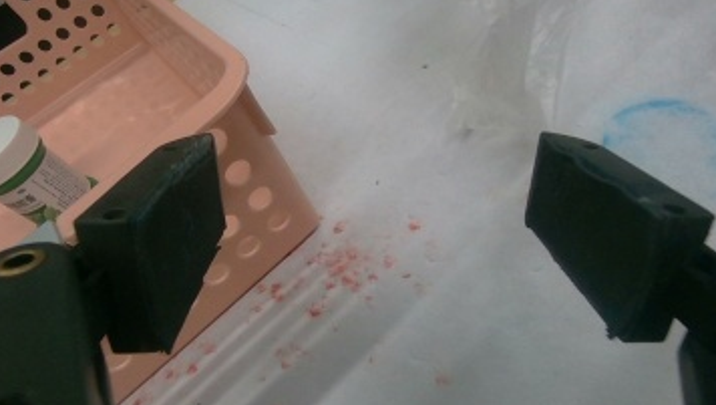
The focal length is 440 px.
Input: I want to know how far the surface at (180, 317) is from the camera. Answer in cm. Tell me briefly.
Output: I'd say 8.3 cm.
Input: Identify the one closer to the camera: the surface at (123, 119) or the surface at (328, 367). Tell me briefly.
Output: The closer one is the surface at (328, 367).
Input: I need to know: is the surface at (334, 170) nearer the camera than the surface at (332, 375) is?
Output: No.
Input: please estimate depth for the surface at (99, 164)
Answer in cm. Tell me briefly.
Output: About 26.5 cm from the camera.
Input: What's the as-the-crow-flies distance from the surface at (99, 164) to the surface at (622, 188) (cm)? Tell me briefly.
Output: The distance is about 27.9 cm.
Input: From this vantage point, how far off is the surface at (622, 188) (cm)? Tell me briefly.
Output: 7.9 cm, roughly.
Input: How far is the surface at (180, 317) from the surface at (334, 170) (cm)? Tell me briefly.
Output: It's about 12.9 cm.
Input: need distance the surface at (332, 375) to the surface at (123, 119)
Answer in cm. Tell me briefly.
Output: About 23.0 cm, straight-line.
